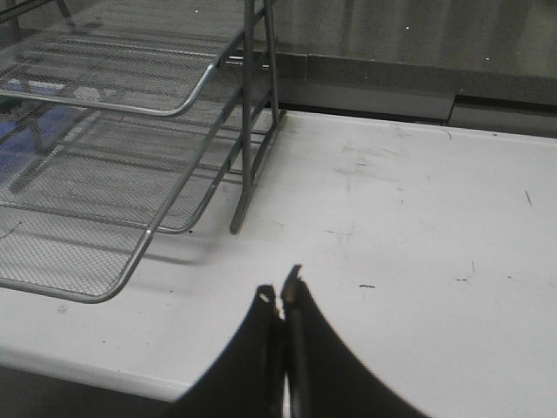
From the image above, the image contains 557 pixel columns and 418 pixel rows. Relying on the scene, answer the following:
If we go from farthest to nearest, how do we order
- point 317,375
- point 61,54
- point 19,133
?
point 19,133, point 61,54, point 317,375

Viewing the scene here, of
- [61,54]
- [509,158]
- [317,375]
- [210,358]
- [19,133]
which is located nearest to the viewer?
[317,375]

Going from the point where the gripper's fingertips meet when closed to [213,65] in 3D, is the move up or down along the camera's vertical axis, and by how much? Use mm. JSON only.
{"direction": "up", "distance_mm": 147}

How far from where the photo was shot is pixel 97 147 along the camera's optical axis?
1.927 feet

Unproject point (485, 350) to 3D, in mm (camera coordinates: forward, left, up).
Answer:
(373, -181, -131)

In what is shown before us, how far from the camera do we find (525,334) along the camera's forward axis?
38.5cm

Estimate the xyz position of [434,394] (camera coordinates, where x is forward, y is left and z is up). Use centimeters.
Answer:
(34.3, -12.6, -15.5)

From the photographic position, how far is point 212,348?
37.1 centimetres

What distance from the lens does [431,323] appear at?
0.393 m

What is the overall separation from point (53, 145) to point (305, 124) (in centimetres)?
35.6

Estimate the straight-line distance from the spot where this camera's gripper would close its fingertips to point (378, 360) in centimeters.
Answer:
28.2

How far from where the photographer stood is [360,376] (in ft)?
0.234

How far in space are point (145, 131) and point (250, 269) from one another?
301 millimetres

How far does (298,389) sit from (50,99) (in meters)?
0.387

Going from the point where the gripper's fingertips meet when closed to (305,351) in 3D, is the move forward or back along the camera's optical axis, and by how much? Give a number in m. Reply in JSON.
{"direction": "back", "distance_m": 0.037}

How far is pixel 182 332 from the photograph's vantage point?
1.255ft

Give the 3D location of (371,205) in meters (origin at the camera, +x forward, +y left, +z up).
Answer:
(0.522, -0.116, -0.008)

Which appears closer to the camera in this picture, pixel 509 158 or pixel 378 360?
pixel 378 360

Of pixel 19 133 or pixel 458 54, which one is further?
pixel 458 54

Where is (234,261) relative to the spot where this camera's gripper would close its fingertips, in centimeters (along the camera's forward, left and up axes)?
(33.1, 4.6, -3.4)

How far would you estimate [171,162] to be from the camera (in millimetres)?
569

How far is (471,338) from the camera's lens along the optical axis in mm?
382

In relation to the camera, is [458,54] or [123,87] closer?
[123,87]

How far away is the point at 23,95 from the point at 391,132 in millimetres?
481

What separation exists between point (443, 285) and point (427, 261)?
32 millimetres

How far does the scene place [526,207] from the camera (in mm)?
522

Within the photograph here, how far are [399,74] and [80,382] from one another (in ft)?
1.778
